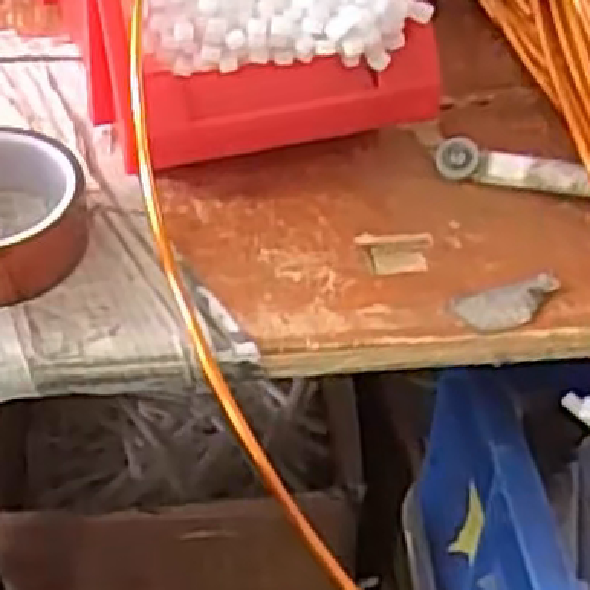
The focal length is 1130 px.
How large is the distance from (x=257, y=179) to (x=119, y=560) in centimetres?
50.4

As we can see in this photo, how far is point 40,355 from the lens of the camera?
1.494 ft

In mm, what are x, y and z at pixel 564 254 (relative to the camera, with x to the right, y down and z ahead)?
(119, -18, 523)

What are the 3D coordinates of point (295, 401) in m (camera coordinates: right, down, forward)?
(0.000, 0.105, 1.127)

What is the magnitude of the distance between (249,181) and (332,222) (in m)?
0.050

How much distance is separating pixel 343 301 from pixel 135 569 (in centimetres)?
54.8

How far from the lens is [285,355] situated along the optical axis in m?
0.470

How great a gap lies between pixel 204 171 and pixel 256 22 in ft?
0.262

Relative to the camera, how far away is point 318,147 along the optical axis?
0.567 m

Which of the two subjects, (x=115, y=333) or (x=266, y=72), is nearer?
(x=115, y=333)

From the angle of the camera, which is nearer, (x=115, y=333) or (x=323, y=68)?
(x=115, y=333)

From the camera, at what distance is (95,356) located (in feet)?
1.509

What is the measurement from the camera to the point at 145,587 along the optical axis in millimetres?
984

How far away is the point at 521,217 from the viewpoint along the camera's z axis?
546 millimetres

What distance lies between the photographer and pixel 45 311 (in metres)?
0.480

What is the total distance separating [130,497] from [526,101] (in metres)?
0.533

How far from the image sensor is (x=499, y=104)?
626 millimetres

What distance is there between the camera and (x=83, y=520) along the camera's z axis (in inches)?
35.98

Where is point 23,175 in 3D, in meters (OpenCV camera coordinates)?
(-0.128, -0.057, 0.524)

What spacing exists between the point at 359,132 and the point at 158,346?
166mm
